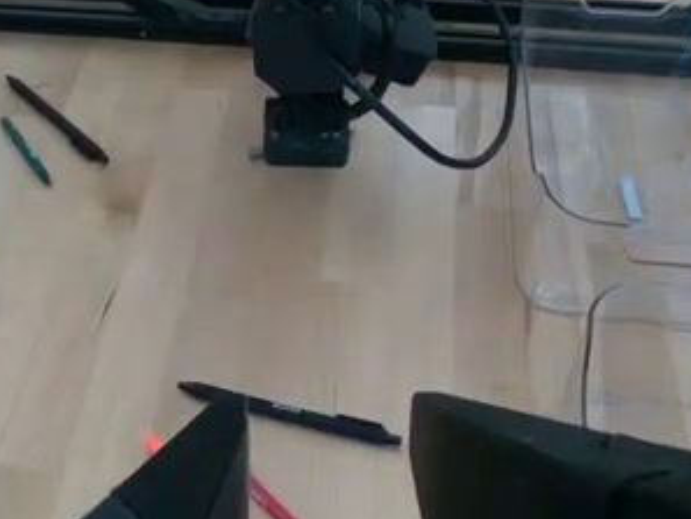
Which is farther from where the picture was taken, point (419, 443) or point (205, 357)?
point (205, 357)

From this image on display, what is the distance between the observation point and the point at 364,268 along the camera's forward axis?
0.547 m

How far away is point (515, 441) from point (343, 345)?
428 millimetres

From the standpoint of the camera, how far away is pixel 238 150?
24.08 inches

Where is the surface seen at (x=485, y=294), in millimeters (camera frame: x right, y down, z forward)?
(96, 25, 539)

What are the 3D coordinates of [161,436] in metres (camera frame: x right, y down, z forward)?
(-0.116, 0.111, 0.459)

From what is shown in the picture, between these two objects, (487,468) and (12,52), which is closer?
(487,468)

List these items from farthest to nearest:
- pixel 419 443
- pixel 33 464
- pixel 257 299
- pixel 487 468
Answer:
pixel 257 299, pixel 33 464, pixel 419 443, pixel 487 468

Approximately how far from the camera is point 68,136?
0.610m

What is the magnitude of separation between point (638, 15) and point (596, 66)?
63mm

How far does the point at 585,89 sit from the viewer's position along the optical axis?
0.672 meters

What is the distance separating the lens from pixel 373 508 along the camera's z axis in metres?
0.442

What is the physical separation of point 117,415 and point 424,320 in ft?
0.707

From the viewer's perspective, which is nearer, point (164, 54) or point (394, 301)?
point (394, 301)

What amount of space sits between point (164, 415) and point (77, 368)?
7.0cm

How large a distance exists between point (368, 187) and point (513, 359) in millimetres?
175

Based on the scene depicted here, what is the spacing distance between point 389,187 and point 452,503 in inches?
20.00

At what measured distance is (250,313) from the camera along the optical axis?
1.701ft

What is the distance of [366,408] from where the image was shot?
1.579ft

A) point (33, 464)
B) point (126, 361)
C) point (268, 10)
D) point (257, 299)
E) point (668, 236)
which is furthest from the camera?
point (668, 236)

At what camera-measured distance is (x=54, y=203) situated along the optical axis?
56.8 cm

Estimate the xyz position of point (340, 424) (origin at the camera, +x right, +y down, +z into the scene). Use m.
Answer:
(-0.004, 0.103, 0.468)

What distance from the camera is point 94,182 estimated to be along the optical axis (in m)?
0.583
